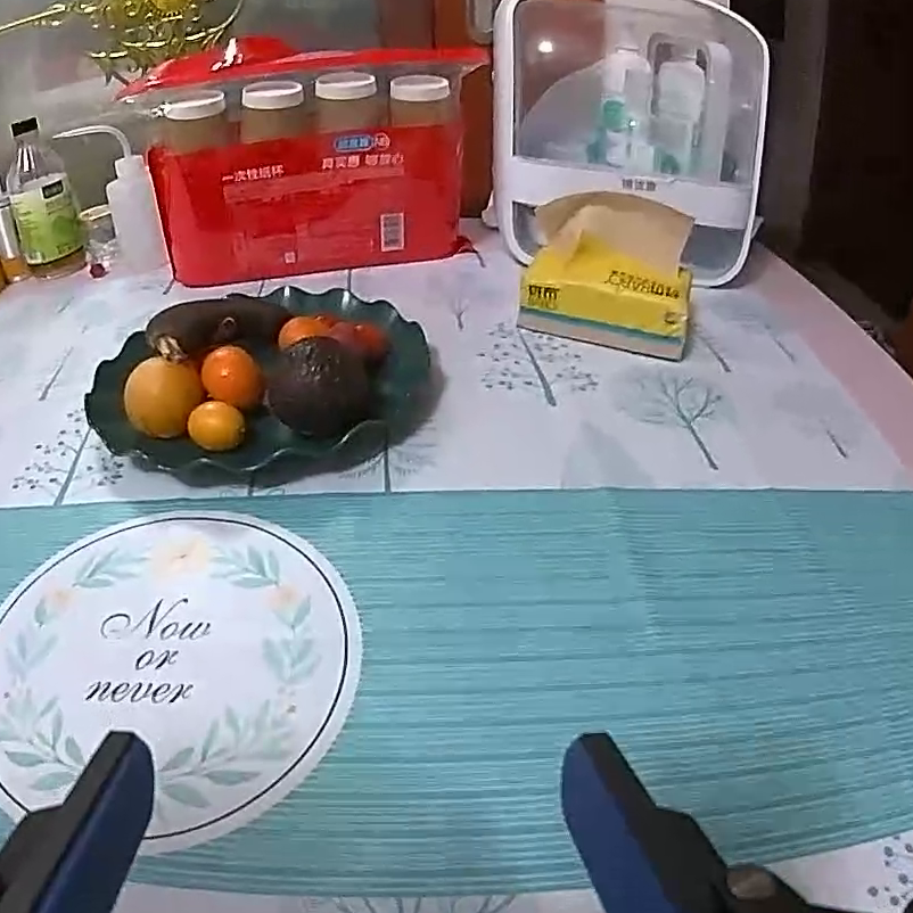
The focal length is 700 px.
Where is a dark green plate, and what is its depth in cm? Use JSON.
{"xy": [401, 381], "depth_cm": 45.2}
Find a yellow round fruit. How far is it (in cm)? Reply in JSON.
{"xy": [161, 392], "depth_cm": 41.8}
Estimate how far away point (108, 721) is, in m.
0.298
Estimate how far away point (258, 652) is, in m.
0.323
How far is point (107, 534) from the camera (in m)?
0.388
